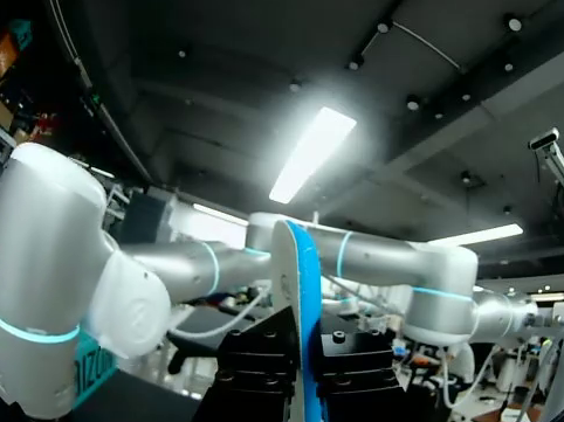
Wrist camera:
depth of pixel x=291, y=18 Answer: 1.39 meters
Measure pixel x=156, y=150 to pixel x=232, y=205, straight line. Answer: 1.76 meters
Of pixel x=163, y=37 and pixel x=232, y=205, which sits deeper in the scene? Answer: pixel x=232, y=205
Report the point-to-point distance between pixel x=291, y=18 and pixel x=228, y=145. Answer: 1.94 meters
